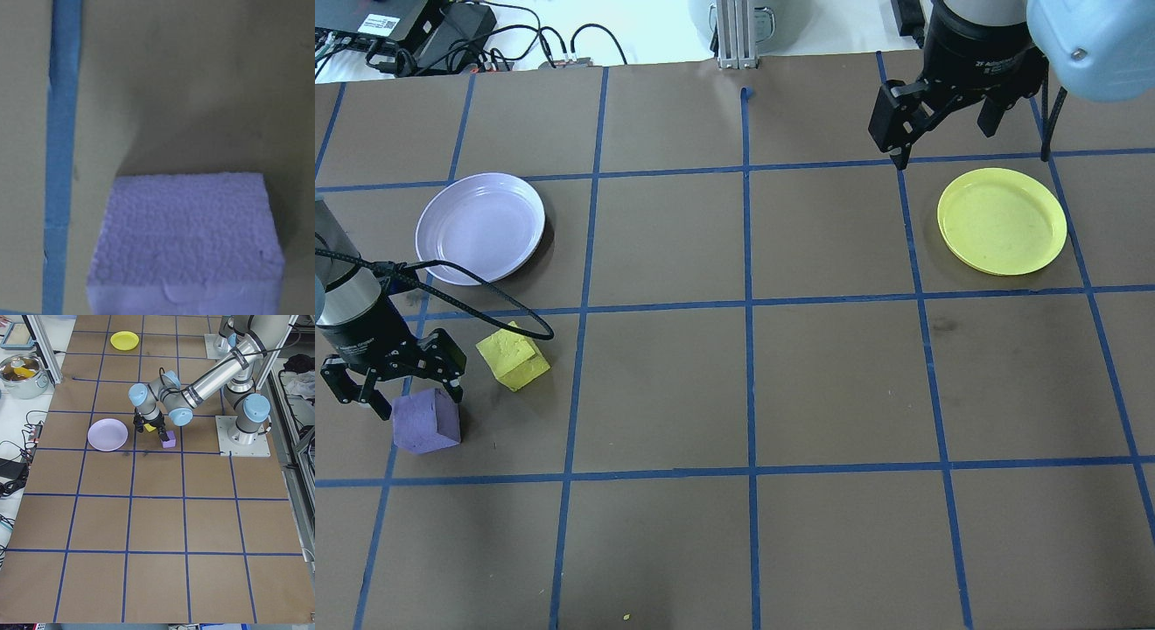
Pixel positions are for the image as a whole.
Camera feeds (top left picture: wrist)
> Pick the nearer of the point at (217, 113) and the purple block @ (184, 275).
The purple block @ (184, 275), it seems.
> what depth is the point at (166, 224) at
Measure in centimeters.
It's roughly 15.4 centimeters from the lens.
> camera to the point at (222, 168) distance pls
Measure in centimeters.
About 17.9 centimeters.
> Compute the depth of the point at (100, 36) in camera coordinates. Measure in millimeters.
Looks like 155 millimeters.
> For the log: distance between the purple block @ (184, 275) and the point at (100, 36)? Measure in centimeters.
Around 8.2 centimeters.
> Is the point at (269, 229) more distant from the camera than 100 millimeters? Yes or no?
yes
